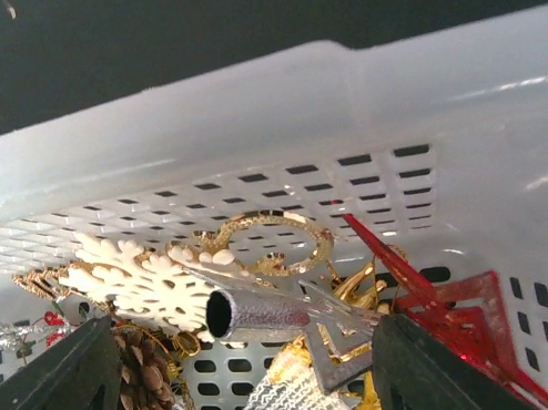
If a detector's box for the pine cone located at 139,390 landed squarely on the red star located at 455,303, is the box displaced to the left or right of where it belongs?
Right
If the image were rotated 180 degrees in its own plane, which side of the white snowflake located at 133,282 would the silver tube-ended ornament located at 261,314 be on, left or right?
Left
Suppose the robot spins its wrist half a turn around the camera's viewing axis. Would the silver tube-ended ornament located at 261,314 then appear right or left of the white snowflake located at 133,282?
Left
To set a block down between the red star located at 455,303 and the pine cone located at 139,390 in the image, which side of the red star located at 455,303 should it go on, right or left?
Left
